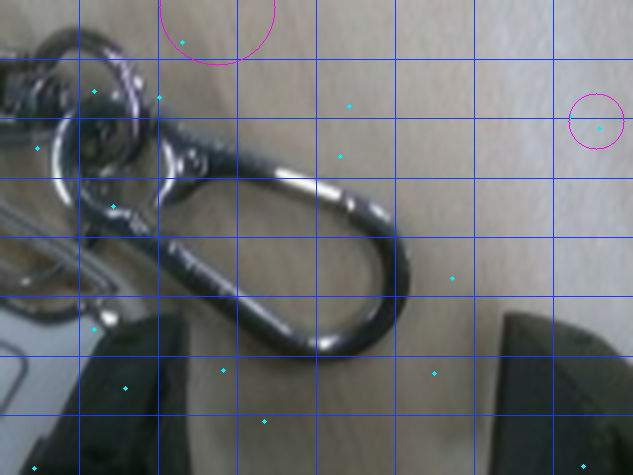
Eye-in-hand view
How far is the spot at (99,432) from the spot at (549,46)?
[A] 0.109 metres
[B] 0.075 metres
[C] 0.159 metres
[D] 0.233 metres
B

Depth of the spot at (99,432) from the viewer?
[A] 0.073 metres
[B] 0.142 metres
A

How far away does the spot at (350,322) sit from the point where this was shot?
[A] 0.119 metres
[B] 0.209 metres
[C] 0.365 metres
A

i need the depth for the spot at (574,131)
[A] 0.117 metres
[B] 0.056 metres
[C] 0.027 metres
A

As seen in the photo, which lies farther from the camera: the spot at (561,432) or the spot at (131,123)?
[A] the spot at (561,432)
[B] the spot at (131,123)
B

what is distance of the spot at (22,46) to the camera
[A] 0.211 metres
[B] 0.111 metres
B

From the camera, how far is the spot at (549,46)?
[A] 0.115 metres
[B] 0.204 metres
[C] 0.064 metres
A

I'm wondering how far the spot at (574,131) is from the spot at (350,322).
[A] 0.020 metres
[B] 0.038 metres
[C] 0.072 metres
B

